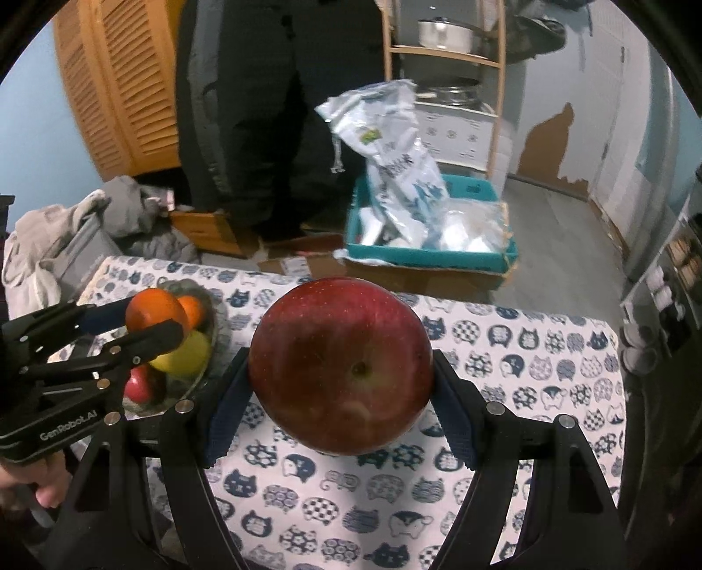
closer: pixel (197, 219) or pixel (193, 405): pixel (193, 405)
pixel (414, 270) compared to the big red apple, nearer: the big red apple
